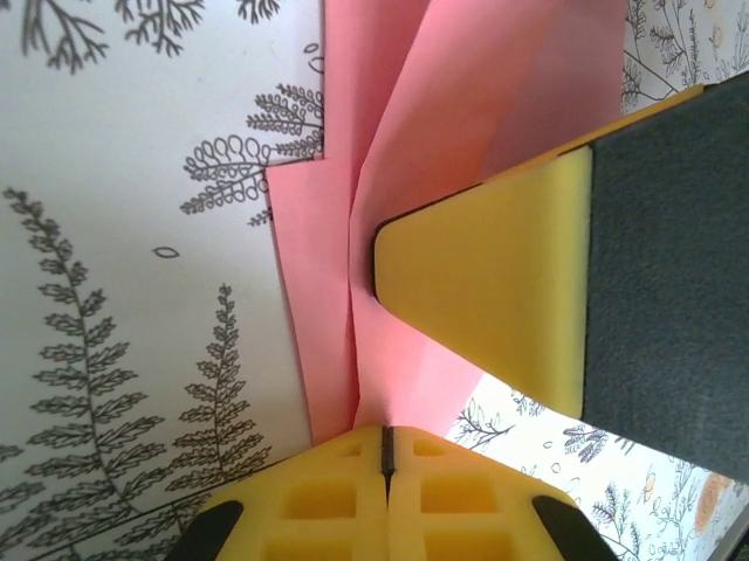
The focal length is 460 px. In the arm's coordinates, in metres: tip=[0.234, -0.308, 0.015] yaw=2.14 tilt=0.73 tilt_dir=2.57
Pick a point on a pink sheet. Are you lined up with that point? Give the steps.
Pink sheet: pixel (489, 64)
Where the gripper would land if it went straight down: (378, 442)
Offset right in the picture ≈ 0.029 m
Offset up in the picture ≈ 0.079 m
Picture right, in the arm's axes = (cos(yaw), sin(yaw)) = (cos(2.14), sin(2.14)) = (-0.539, 0.842)
Picture up, in the arm's axes = (-sin(yaw), cos(yaw)) = (-0.842, -0.539)
Move = offset right · picture right + offset up · picture up = 0.029 · (-0.539, 0.842) + 0.079 · (-0.842, -0.539) = (-0.082, -0.018) m
New position = tip + move = (0.234, -0.308) + (-0.082, -0.018) = (0.152, -0.326) m
Length of the move = √((-0.082)² + (-0.018)²) = 0.084 m
Lined up (within 0.02 m)? 0.084 ≥ 0.02, so no
